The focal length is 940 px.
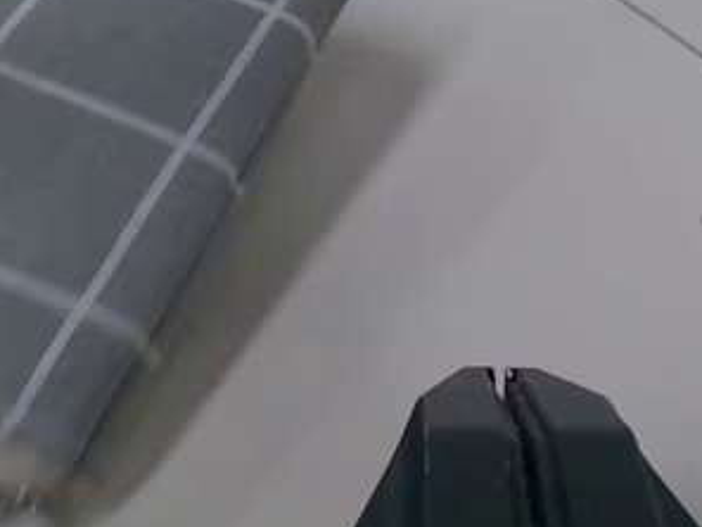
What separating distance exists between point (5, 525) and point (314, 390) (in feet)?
0.172

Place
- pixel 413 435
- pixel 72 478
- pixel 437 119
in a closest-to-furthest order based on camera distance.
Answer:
pixel 413 435
pixel 72 478
pixel 437 119

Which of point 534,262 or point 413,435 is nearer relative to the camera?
point 413,435

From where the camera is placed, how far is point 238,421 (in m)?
0.154

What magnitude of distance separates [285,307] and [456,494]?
10.3 cm

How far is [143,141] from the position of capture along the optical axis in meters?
0.171

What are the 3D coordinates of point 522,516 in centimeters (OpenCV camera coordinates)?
(1.3, 1.9, 6.8)

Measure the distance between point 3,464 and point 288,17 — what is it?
10.5cm

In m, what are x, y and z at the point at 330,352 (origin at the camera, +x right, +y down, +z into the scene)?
(-0.003, 0.016, 0.164)

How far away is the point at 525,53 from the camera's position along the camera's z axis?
23.5 cm

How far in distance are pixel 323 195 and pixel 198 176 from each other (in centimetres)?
3.0

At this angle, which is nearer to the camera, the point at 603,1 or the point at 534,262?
the point at 534,262

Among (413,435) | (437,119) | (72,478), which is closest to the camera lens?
(413,435)

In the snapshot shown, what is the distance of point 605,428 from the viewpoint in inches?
2.96

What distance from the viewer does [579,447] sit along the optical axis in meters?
0.072

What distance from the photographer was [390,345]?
167mm

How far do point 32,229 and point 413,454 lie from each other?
0.343ft

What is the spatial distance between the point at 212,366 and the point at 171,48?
0.065 meters

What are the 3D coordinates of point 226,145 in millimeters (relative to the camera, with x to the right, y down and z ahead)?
(-23, -21, 177)

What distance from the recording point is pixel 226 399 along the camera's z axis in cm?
15.7

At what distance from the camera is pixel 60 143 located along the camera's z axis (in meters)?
0.169

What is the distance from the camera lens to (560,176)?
0.203 metres
